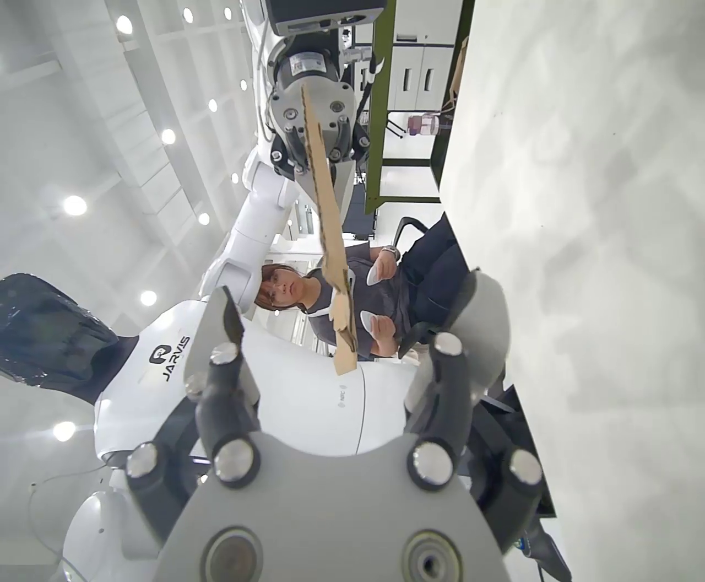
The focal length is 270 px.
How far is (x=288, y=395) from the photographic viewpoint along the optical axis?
427 millimetres

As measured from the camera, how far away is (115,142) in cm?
340.0

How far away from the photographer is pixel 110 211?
3.560 m

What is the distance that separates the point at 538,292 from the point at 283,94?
338 mm

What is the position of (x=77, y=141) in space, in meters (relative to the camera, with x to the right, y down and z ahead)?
(-3.377, -1.670, 3.067)

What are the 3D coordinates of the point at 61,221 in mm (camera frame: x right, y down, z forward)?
(-3478, -631, 2990)

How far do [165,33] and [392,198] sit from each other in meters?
5.395

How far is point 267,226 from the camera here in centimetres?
51.9

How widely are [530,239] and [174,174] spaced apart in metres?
5.361

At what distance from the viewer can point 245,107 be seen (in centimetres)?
585.5

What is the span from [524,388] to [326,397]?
297mm

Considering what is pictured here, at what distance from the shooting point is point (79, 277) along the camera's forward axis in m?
3.224

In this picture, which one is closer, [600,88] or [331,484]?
[331,484]

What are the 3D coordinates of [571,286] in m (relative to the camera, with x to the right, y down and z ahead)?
(0.229, 0.013, 0.245)

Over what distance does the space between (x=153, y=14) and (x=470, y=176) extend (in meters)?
5.761

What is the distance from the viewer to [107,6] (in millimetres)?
2968

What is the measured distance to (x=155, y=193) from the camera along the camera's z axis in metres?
4.075

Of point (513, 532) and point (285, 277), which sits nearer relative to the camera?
point (513, 532)

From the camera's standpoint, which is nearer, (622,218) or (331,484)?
(331,484)

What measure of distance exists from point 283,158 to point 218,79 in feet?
21.521

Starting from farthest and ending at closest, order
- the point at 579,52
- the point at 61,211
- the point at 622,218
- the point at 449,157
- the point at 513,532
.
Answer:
the point at 61,211
the point at 449,157
the point at 579,52
the point at 622,218
the point at 513,532

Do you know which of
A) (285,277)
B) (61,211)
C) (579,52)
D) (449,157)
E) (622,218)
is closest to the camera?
(622,218)

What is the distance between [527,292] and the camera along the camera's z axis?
0.317 meters
